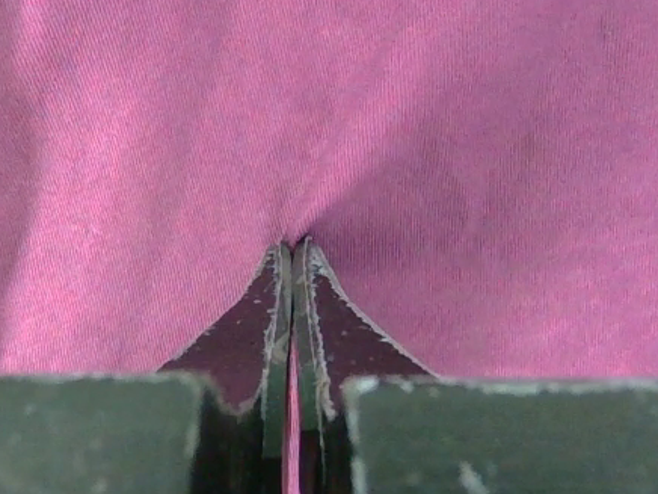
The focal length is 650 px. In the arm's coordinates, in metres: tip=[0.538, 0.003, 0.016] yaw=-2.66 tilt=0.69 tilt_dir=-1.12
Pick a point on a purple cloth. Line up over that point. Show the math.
Purple cloth: pixel (533, 55)
Spot straight below the gripper: (294, 252)
Gap right in the image ≈ 0.053 m
Gap up in the image ≈ 0.046 m
Image right, in the arm's axes = (cos(yaw), sin(yaw)) = (cos(-2.66), sin(-2.66)) = (-0.886, -0.463)
Image up, in the arm's axes = (-sin(yaw), cos(yaw)) = (0.463, -0.886)
Move = gap right * image right + gap up * image up = 0.053 * (-0.886, -0.463) + 0.046 * (0.463, -0.886) = (-0.026, -0.065) m
Goal = tip + move = (0.538, 0.003) + (-0.026, -0.065) = (0.512, -0.062) m
Distance to move = sqrt((-0.026)^2 + (-0.065)^2) = 0.070 m
Lined up already (within 0.02 m)? 0.070 >= 0.02, so no
